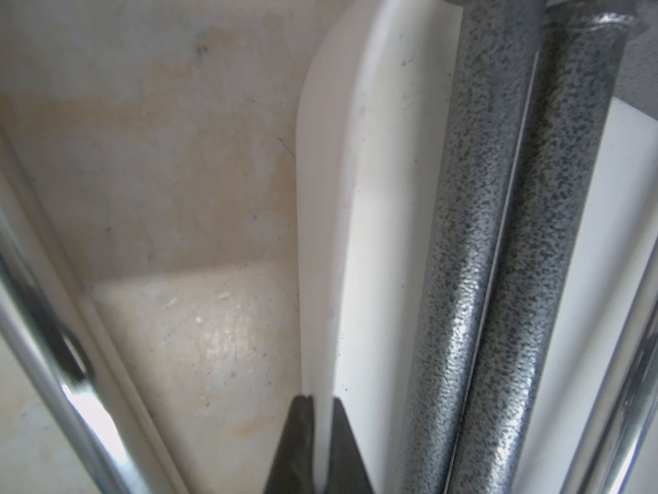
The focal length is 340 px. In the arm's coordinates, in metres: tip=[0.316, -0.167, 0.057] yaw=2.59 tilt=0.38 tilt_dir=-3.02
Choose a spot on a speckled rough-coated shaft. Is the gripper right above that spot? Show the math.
Speckled rough-coated shaft: at (503, 15)
Going straight down, the gripper lands at: (269, 313)
Gap right in the image ≈ 0.052 m
Gap up in the image ≈ 0.095 m
Image right, in the arm's axes = (cos(yaw), sin(yaw)) = (cos(2.59), sin(2.59)) = (-0.852, 0.524)
Image up, in the arm's axes = (-sin(yaw), cos(yaw)) = (-0.524, -0.852)
Move = gap right × image right + gap up × image up = 0.052 × (-0.852, 0.524) + 0.095 × (-0.524, -0.852) = (-0.094, -0.054) m
Goal = tip + move = (0.316, -0.167) + (-0.094, -0.054) = (0.222, -0.221) m
Distance to move = √((-0.094)² + (-0.054)²) = 0.108 m
Lined up (within 0.02 m)? 0.108 ≥ 0.02, so no
